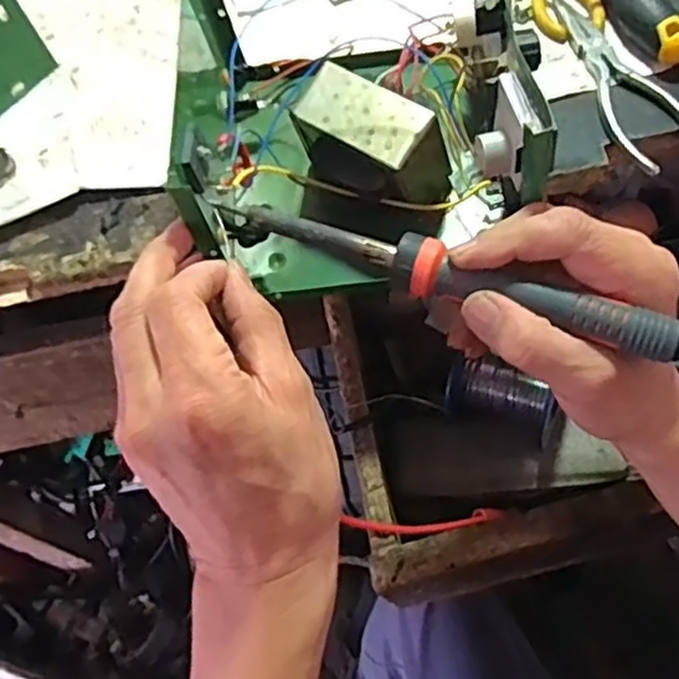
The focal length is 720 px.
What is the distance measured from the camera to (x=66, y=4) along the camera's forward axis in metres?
0.519

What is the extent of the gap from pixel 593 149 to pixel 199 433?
10.80 inches

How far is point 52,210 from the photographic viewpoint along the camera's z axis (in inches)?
17.00

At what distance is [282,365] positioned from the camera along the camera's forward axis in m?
0.302

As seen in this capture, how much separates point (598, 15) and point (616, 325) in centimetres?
25.8

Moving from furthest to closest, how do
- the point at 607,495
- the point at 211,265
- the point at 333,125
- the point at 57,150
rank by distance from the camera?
1. the point at 57,150
2. the point at 607,495
3. the point at 333,125
4. the point at 211,265

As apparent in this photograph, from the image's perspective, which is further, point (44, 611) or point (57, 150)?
point (44, 611)

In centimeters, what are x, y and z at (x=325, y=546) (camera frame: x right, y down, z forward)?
(-0.4, 8.4, 30.2)

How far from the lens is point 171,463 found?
10.77 inches

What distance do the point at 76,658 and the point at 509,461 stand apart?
842 mm

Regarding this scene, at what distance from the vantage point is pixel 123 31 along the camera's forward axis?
499 millimetres

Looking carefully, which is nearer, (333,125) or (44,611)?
(333,125)

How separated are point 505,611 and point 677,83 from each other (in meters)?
0.450

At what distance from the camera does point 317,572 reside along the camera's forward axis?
0.298m

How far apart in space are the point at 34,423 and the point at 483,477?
1.050 feet

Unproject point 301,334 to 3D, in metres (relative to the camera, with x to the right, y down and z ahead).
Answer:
(-0.027, -0.004, 0.554)

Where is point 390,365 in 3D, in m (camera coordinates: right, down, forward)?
(0.039, 0.019, 0.533)

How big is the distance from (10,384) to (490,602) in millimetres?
414

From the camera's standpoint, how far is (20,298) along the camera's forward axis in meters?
0.426

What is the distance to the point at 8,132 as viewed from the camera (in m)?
0.466

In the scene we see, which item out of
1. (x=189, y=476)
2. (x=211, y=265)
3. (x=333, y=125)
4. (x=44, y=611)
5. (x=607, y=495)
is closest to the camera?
(x=189, y=476)

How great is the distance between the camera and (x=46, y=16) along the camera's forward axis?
514 millimetres

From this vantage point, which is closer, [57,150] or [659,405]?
[659,405]
